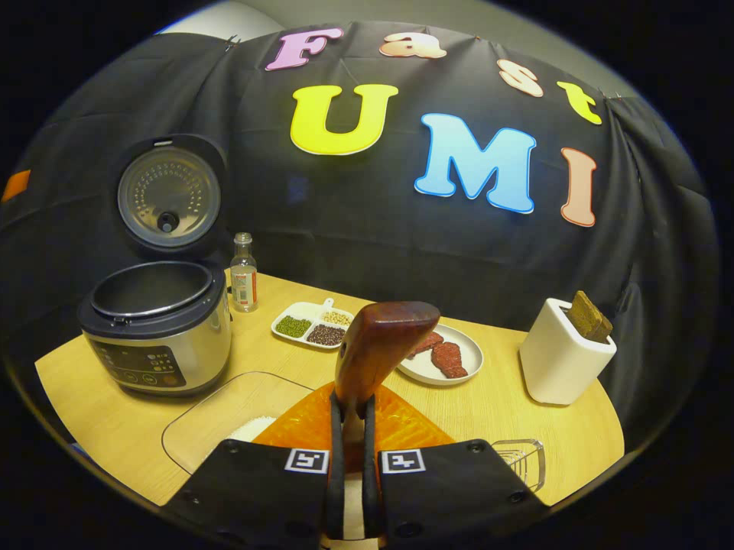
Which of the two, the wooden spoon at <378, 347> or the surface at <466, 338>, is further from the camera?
surface at <466, 338>
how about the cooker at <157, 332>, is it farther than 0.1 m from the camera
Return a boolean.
True
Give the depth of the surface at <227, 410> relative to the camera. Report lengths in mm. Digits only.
239
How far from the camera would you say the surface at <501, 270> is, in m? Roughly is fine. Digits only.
0.66
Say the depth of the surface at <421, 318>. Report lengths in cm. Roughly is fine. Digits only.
8
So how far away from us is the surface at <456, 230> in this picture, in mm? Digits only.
654
